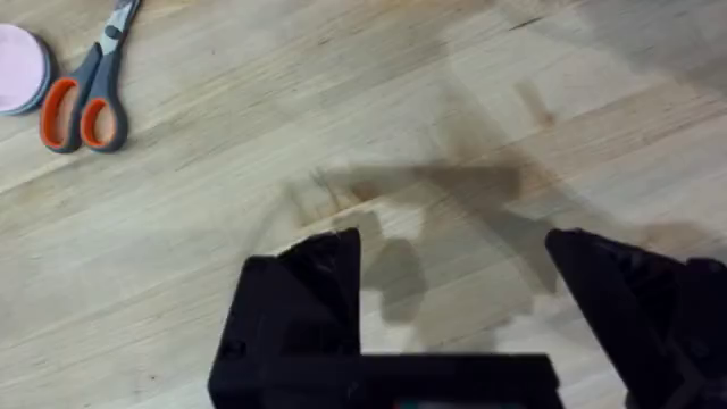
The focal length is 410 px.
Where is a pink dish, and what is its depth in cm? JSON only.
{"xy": [21, 71], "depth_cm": 37.7}
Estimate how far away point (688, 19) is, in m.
0.346
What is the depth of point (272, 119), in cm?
37.2
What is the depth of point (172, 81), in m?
0.380
